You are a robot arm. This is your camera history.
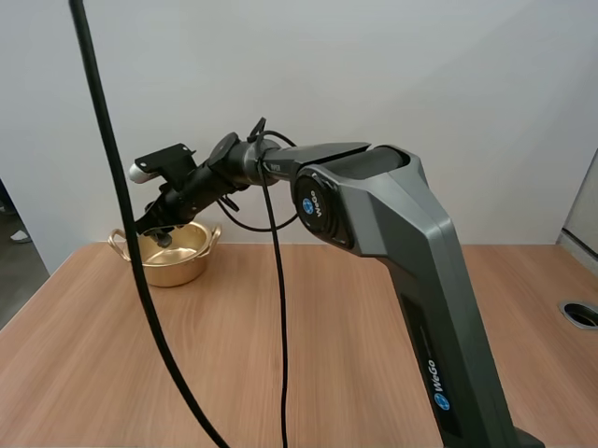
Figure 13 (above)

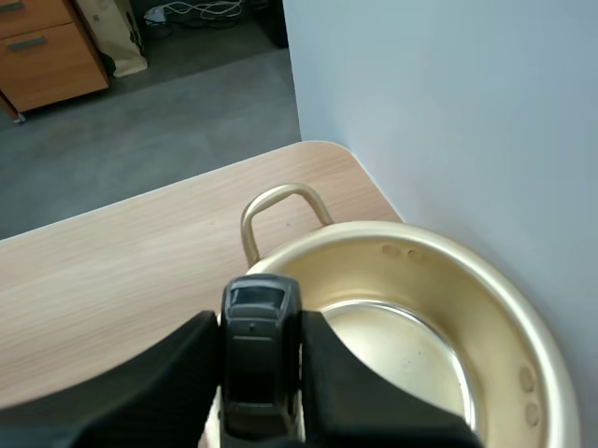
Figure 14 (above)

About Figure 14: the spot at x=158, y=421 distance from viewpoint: 6.9 centimeters
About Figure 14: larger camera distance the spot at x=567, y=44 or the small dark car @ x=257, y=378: The spot at x=567, y=44
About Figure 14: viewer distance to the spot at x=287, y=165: 35.5 centimeters
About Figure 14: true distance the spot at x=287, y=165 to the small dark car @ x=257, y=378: 27.1 centimeters
